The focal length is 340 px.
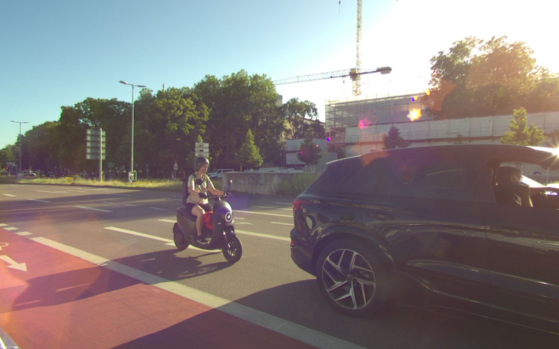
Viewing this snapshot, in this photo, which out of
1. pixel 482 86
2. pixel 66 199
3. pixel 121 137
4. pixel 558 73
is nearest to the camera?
pixel 66 199

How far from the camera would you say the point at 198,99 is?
6958cm

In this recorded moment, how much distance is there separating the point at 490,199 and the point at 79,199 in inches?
747

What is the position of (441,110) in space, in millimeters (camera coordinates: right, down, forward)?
(27694, -10692, 59529)

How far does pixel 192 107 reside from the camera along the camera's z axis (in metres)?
64.4

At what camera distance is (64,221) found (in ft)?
32.2

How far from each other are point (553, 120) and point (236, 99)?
56.6 m

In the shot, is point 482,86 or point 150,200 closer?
point 150,200

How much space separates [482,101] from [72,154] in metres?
82.7

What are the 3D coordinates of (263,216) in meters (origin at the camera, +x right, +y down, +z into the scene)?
(-0.50, 1.25, 10.35)

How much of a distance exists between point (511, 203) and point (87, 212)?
41.3 ft

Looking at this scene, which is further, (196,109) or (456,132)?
(196,109)

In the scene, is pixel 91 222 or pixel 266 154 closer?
pixel 91 222

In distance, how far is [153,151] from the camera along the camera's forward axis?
5965 centimetres

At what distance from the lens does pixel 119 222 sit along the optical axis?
950cm

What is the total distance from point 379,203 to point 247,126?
75.3m

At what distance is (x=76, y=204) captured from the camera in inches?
574

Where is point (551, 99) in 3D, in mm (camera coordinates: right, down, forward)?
(40139, -10907, 51873)

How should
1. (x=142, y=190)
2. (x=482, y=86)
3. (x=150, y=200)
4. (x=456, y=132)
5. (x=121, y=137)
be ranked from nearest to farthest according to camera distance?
(x=150, y=200), (x=142, y=190), (x=456, y=132), (x=482, y=86), (x=121, y=137)

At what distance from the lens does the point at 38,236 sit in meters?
7.59

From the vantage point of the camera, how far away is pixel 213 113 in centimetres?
7834

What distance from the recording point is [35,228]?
8622 millimetres

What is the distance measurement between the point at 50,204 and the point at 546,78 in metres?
57.8
